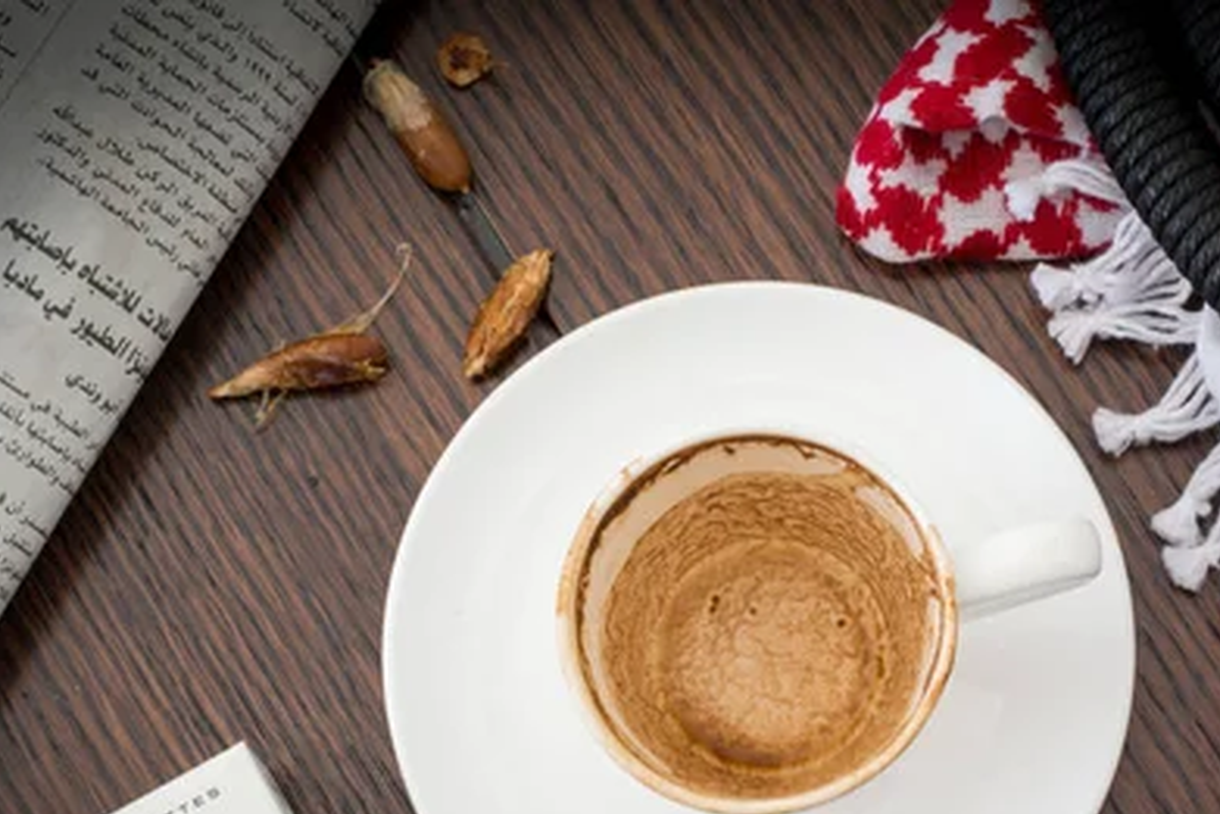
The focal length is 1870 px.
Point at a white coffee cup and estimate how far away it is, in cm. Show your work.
Pixel: (781, 615)
Edge pixels: (563, 659), (1099, 559)
Size in pixels = sqrt((1099 - 563)^2 + (659 - 559)^2) = 545 px
True size: about 8.5 cm
Depth = focal length * true size / size in pixels = 1870 * 8.5 / 545 = 29.2 cm
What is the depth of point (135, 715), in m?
0.315
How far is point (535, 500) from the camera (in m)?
0.288
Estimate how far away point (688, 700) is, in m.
0.303
